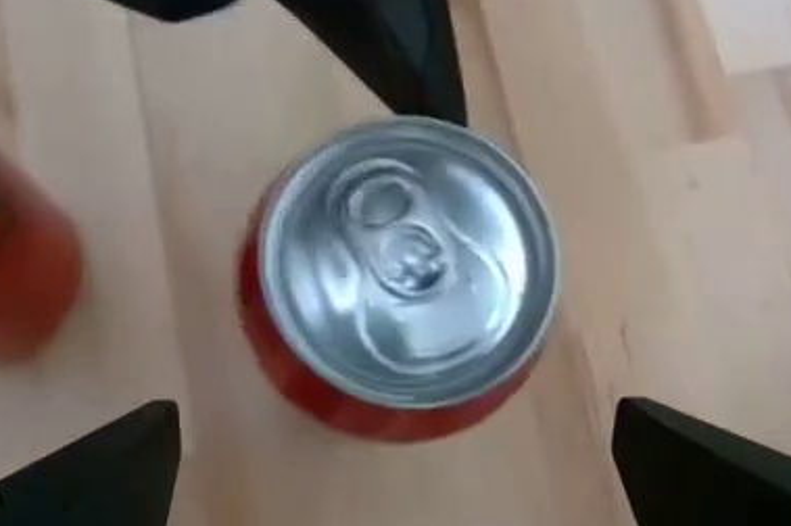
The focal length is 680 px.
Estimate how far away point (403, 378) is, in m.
0.113
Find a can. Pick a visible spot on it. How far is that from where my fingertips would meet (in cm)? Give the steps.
Where the fingertips would meet: at (405, 422), depth ≈ 10.9 cm
Can: at (399, 253), depth ≈ 11.5 cm
Forward = object depth − fingertip depth = 11.5 − 10.9 = 0.6 cm
Right of the fingertips ≈ 0.0 cm
Down from the fingertips ≈ -2.8 cm
Distance = √(forward² + right² + down²) = √(0.6² + 0.0² + (-2.8)²) = 2.9 cm
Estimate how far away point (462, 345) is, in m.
0.115
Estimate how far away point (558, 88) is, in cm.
26.7
